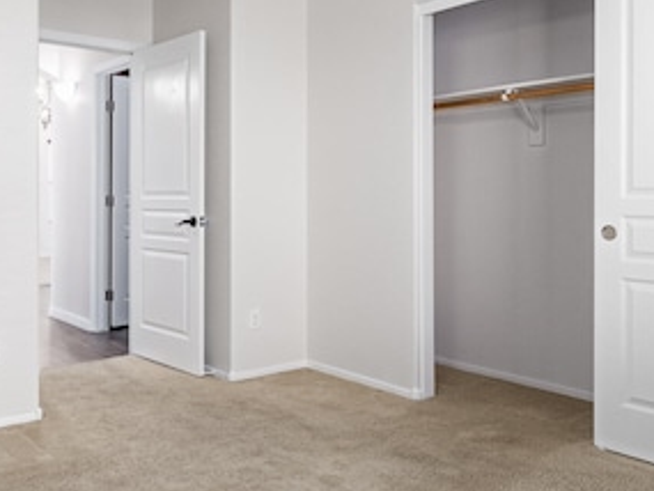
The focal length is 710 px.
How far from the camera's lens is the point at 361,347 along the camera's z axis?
4332 millimetres

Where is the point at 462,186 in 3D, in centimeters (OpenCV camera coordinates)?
(84, -39, 470)

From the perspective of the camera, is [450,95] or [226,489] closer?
[226,489]

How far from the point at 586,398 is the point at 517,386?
1.28 ft

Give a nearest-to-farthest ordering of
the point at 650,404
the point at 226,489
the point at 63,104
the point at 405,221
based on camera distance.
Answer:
1. the point at 226,489
2. the point at 650,404
3. the point at 405,221
4. the point at 63,104

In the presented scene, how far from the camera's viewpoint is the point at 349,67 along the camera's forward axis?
14.0 feet

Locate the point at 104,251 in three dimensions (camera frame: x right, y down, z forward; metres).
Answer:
(-1.87, 0.05, 5.78)

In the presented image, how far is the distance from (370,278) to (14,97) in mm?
2208

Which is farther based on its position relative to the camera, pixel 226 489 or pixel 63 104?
pixel 63 104

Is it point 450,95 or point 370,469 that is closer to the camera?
point 370,469

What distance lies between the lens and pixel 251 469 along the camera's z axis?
9.58 feet

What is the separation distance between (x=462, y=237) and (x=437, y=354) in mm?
818

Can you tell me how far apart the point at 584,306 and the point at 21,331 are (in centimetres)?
299

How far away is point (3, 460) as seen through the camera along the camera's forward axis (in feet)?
9.49

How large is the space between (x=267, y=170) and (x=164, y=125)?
2.50ft

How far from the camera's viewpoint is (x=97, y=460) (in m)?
2.94

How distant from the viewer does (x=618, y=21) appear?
3.15m

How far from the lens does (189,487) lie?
2.71 m

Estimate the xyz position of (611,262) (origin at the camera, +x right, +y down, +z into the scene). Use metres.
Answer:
(1.19, 0.06, 3.28)

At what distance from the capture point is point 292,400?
155 inches

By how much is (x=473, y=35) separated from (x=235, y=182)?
173 cm

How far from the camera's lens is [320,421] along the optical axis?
359 cm

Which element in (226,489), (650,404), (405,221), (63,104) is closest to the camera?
(226,489)
